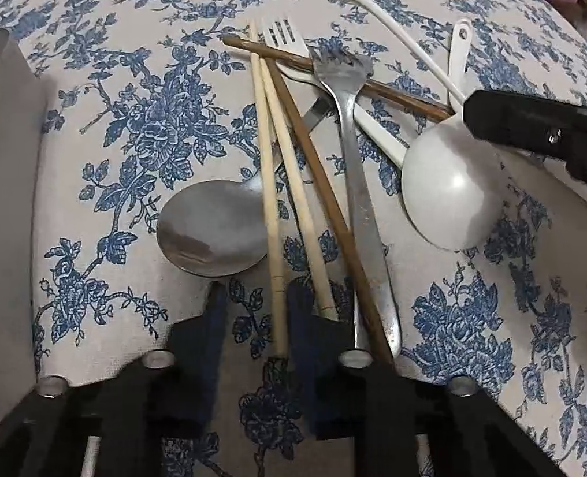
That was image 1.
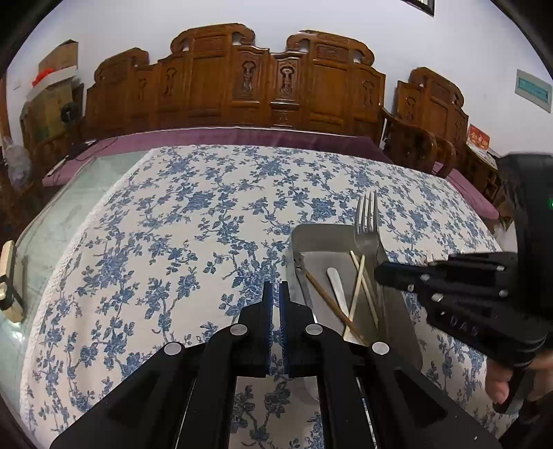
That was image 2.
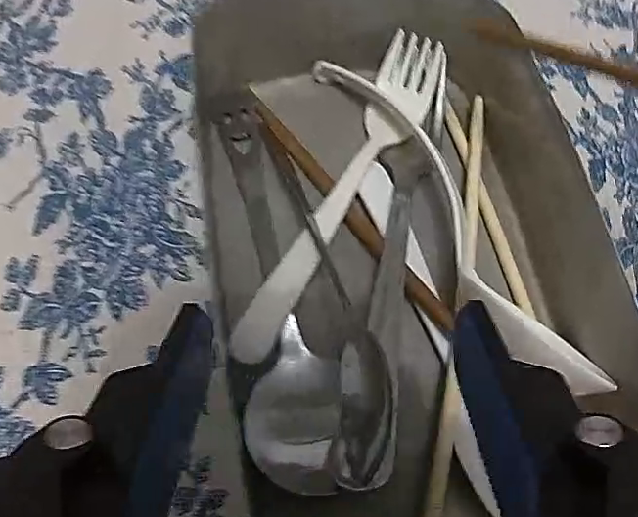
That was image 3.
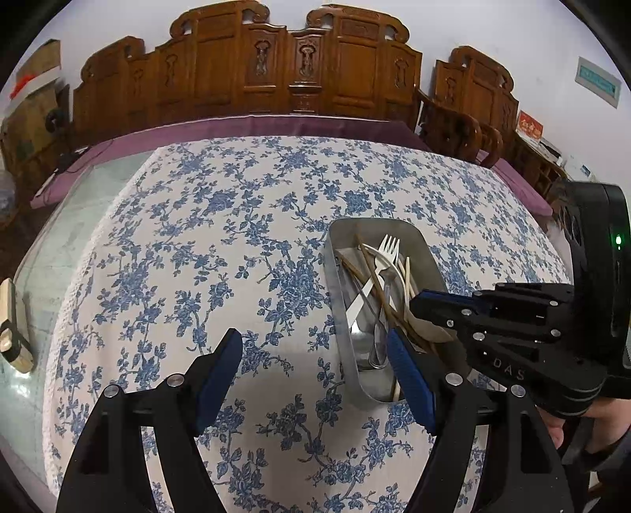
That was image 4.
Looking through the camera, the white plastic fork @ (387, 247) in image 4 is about 0.314 m away.
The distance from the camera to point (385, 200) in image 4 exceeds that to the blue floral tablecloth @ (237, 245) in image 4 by 0.096 m.
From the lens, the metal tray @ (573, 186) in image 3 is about 0.191 m away.
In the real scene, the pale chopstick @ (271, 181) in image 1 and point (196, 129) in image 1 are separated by 0.050 m, point to point.
